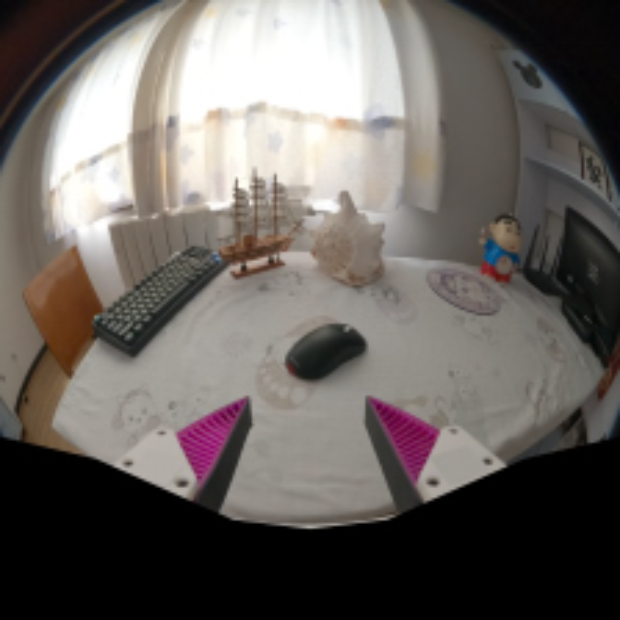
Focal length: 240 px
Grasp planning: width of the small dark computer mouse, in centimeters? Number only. 5.4
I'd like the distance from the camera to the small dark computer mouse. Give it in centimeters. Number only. 32.8
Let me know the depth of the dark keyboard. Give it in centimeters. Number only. 35.0
